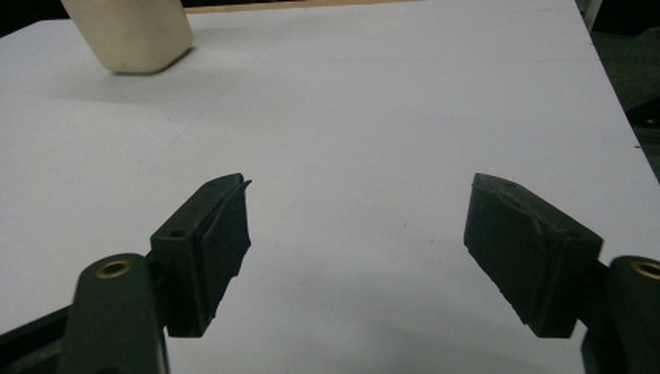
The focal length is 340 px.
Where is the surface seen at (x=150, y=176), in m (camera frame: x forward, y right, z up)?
(0.217, -0.115, 0.006)

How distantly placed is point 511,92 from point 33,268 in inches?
11.80

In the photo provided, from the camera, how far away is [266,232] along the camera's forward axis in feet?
0.557

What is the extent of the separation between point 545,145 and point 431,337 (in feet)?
0.422

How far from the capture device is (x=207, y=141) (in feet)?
0.778

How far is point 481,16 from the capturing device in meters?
0.323

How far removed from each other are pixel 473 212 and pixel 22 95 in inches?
17.83

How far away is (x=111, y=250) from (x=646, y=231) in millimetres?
250

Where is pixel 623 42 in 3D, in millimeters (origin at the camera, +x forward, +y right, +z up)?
(1651, 1443, 706)

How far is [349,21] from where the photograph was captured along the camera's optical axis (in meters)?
0.367

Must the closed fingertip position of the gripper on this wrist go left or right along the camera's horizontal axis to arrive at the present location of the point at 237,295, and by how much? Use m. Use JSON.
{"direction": "left", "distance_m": 0.049}

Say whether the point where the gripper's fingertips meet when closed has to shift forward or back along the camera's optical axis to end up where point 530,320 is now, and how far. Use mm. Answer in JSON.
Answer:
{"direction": "back", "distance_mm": 36}

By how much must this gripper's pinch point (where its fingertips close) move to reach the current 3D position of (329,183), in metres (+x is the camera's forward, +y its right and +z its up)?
(0.077, -0.009, 0.009)

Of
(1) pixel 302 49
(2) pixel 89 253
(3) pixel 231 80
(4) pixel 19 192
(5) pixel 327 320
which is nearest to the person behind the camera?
(5) pixel 327 320

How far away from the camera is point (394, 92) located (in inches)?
9.72

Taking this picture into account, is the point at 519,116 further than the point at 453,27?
No

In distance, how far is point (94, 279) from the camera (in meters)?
0.062

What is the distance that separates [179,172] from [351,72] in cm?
15.5

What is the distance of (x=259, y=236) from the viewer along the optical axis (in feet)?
0.554

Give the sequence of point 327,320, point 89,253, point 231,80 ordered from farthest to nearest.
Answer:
1. point 231,80
2. point 89,253
3. point 327,320

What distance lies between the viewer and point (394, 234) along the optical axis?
0.517 feet

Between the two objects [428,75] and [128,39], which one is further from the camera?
[128,39]

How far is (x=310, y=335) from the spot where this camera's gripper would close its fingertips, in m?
0.056

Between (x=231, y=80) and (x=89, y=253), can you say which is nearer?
(x=89, y=253)

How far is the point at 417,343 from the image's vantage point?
0.122m

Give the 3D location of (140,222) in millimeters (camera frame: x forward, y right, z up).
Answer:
(189, -106, -20)

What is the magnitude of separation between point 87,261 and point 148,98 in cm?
17.7
